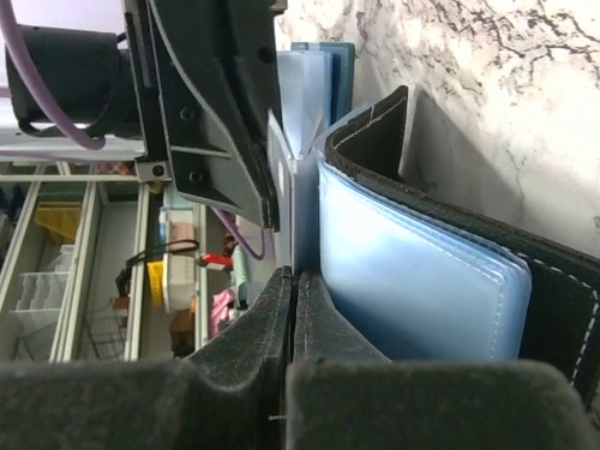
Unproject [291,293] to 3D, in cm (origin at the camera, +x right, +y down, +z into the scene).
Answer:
(-0.2, 1.8, 12.2)

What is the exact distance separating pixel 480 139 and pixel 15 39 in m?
0.217

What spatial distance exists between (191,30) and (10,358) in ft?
8.395

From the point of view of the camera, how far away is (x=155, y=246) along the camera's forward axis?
2.604 metres

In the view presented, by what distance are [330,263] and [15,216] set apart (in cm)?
316.8

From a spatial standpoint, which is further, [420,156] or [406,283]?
[420,156]

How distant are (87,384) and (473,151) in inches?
5.66

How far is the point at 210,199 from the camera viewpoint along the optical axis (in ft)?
0.720

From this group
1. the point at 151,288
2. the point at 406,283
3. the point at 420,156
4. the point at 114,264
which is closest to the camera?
the point at 406,283

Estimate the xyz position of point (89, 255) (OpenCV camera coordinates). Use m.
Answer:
(-1.155, 0.164, 2.624)

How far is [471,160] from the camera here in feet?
0.505

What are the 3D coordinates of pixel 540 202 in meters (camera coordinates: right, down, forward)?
(0.064, -0.006, 0.122)

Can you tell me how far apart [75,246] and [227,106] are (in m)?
2.670

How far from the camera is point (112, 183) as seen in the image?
2.950 m

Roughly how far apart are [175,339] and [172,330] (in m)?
0.049

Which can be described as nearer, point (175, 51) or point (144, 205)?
point (175, 51)

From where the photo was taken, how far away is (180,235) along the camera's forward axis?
8.783ft

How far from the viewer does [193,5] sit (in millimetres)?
204

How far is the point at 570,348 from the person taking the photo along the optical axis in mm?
79

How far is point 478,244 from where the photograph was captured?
0.295 ft

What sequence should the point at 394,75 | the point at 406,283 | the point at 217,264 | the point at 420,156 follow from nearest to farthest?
the point at 406,283
the point at 420,156
the point at 394,75
the point at 217,264

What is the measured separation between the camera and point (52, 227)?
8.927 ft

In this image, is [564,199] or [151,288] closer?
[564,199]
